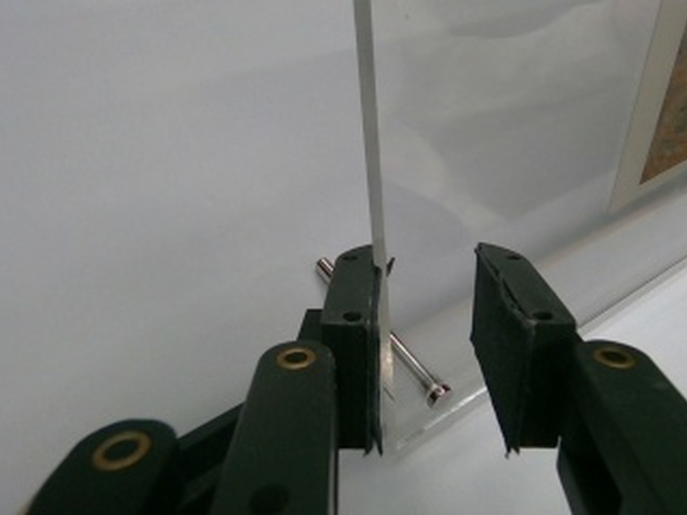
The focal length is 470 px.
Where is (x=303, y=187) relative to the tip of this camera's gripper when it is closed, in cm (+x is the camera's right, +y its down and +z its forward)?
(-3.5, -3.7, 8.4)

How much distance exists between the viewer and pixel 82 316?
159 millimetres

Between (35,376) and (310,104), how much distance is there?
0.514 feet

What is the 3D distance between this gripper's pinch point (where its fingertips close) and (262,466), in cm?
6.8

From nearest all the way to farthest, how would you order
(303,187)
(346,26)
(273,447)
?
1. (273,447)
2. (303,187)
3. (346,26)

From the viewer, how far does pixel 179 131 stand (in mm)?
208

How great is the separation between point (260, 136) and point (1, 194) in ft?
0.326

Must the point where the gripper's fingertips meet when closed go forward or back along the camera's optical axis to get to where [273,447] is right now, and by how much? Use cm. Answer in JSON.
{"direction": "back", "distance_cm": 5.7}

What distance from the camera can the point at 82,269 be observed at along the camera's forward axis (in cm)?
16.8

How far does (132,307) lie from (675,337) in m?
0.207

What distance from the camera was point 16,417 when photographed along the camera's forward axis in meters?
0.141

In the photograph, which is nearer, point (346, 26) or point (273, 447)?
point (273, 447)

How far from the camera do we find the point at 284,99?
22.8 cm

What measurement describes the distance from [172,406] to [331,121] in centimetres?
14.1

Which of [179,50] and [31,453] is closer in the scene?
[31,453]

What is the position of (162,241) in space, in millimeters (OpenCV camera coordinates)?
(-66, -6, 177)

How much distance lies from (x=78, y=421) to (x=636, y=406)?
0.146m

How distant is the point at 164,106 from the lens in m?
0.217

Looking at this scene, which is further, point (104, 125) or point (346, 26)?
point (346, 26)

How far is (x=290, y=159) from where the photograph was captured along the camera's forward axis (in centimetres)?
20.5

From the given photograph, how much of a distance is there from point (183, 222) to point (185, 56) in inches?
4.16

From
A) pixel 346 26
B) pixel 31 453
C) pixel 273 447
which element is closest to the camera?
pixel 273 447

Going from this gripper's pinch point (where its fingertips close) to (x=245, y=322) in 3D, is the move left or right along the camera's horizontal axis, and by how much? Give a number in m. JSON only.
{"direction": "left", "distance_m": 0.052}

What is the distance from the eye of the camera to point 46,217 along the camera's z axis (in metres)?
0.177

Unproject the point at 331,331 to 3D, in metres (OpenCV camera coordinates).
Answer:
(-0.002, 0.012, 0.078)

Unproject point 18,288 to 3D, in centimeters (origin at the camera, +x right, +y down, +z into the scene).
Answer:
(-10.7, 1.0, 16.2)

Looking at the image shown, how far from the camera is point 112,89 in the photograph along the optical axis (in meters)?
0.220
